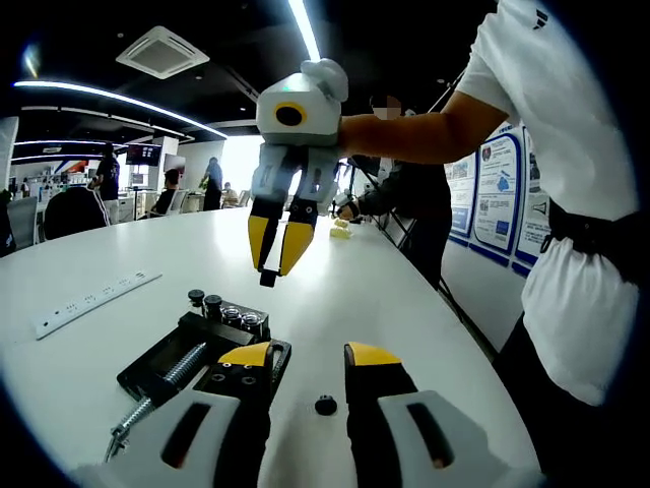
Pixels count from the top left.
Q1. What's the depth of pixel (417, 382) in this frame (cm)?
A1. Around 18.1 cm.

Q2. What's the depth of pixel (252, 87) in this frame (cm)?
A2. Around 292.4 cm.

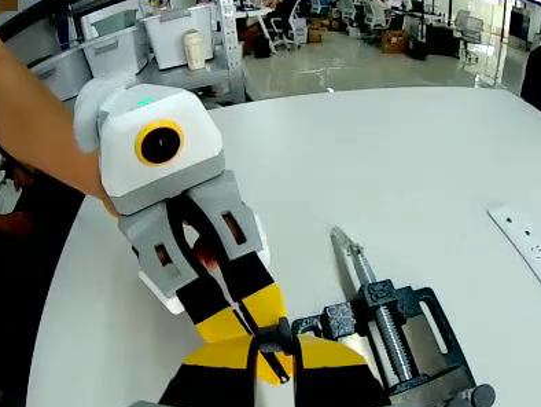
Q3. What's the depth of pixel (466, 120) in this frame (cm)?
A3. Around 51.0 cm.

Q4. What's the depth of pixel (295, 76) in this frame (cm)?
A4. Around 306.3 cm.

